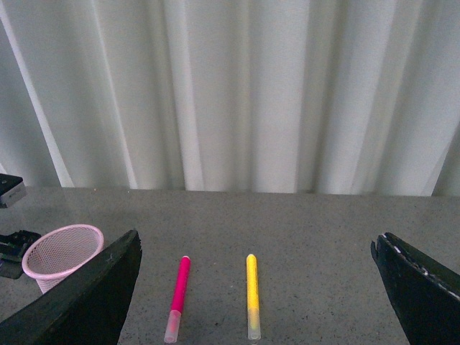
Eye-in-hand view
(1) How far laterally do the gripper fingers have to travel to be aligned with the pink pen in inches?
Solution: 3.1 left
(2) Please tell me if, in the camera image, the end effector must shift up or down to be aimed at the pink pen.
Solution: down
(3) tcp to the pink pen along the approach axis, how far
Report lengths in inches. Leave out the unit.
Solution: 5.0
